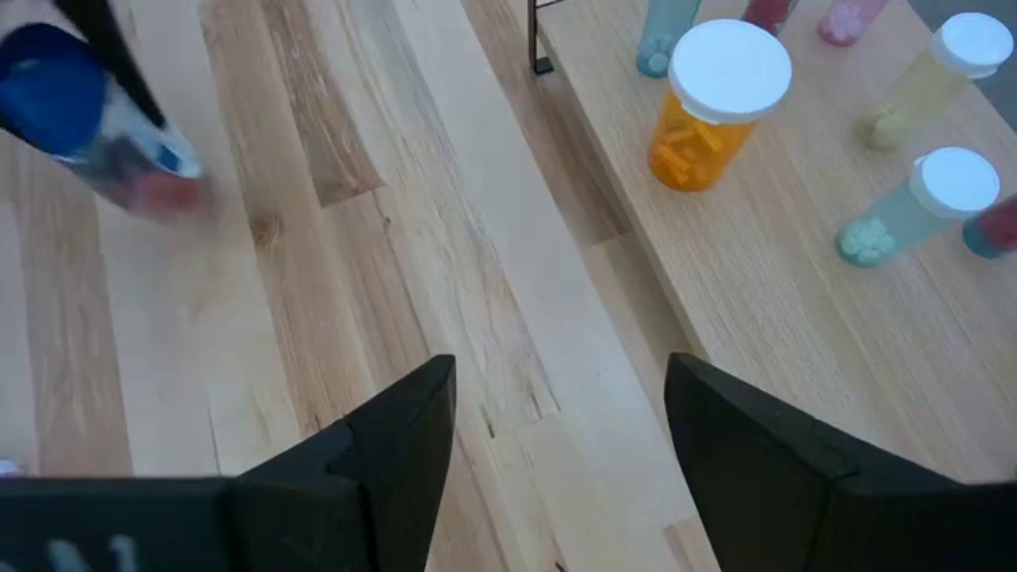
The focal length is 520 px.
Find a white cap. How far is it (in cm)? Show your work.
Pixel: (728, 73)
Edge pixels: (669, 71), (790, 71)
Size in pixels = 790 - 669 = 121 px
True size ≈ 4.6 cm
Distance from the camera = focal length × true size / size in pixels = 520 × 4.6 / 121 = 19.8 cm
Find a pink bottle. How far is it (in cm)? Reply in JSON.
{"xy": [842, 34], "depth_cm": 27.3}
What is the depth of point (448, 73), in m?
0.340
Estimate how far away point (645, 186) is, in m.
0.257
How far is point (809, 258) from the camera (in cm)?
24.0
